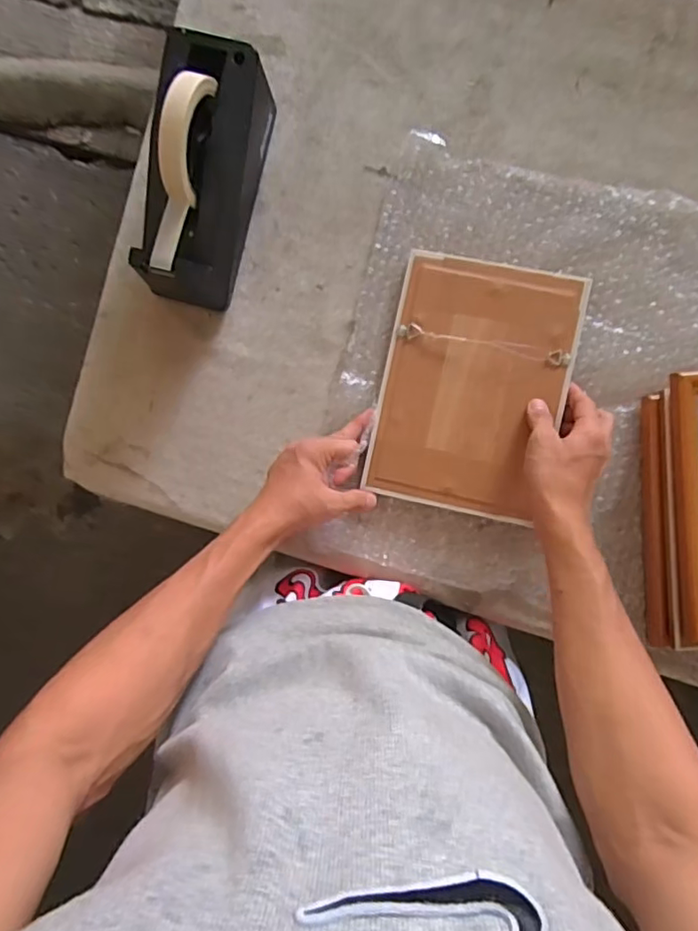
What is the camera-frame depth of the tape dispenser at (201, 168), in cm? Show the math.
Edges: (226, 37), (181, 302)
Real span across the line of sight ≈ 23.2 cm
Apparent span = √((226 − 181)² + (302 − 37)²) = 269 px
Focal length ≈ 570 px
Distance = focal length × real span / apparent span = 570 × 23.2 / 269 = 49.2 cm
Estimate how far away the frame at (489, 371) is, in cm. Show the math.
Edges: (499, 263), (447, 509)
Real span across the line of sight ≈ 23.4 cm
Apparent span = √((499 − 447)² + (509 − 263)²) = 251 px
Distance = focal length × real span / apparent span = 570 × 23.4 / 251 = 53.1 cm
